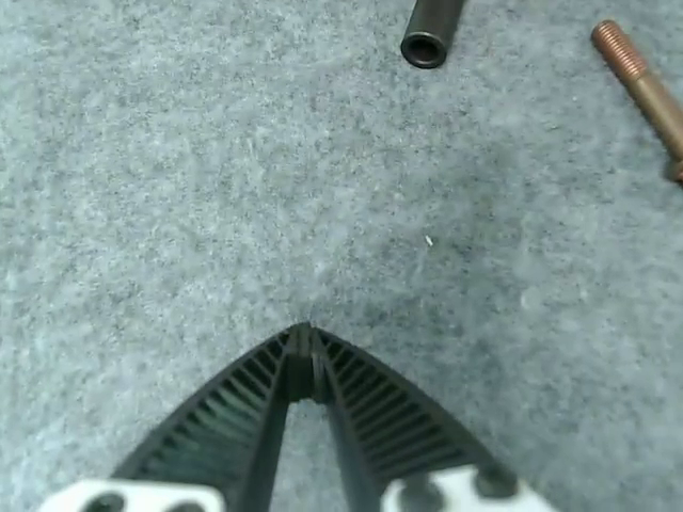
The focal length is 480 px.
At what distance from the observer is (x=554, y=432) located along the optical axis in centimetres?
14.9

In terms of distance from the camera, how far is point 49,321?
6.38 inches

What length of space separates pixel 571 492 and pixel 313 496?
0.077m

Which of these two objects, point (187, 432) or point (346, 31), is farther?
point (346, 31)

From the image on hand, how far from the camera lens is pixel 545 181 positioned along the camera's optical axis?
17.5cm

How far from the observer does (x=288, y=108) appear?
0.612 ft

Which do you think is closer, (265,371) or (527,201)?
(265,371)

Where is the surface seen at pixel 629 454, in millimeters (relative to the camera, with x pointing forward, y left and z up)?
(147, -88, -61)

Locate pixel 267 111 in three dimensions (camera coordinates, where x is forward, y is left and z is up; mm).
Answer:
(186, 28, 56)

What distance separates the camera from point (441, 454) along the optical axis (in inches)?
3.25

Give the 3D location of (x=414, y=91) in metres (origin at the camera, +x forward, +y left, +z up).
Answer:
(0.188, -0.029, 0.064)

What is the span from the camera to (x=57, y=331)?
0.161 metres

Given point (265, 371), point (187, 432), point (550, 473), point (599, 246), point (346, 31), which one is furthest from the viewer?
point (346, 31)

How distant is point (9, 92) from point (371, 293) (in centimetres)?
16.4

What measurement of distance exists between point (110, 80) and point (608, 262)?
0.651 ft

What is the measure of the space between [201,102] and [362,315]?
0.341 ft

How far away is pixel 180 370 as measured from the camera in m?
0.156

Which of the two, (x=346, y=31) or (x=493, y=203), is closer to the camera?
(x=493, y=203)

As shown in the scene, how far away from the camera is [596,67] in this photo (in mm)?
190

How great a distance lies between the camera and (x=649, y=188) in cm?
17.4

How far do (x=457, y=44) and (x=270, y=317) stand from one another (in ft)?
0.433

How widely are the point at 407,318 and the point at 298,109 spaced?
90 mm

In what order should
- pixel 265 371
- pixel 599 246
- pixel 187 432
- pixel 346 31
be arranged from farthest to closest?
1. pixel 346 31
2. pixel 599 246
3. pixel 265 371
4. pixel 187 432
